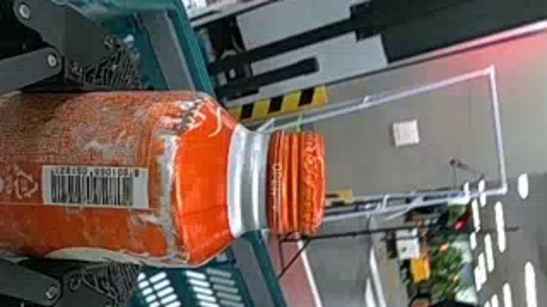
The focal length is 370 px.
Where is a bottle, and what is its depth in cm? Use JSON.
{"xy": [118, 176], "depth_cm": 12.5}
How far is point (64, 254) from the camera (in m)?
0.141
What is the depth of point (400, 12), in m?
1.122
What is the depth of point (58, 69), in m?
0.129
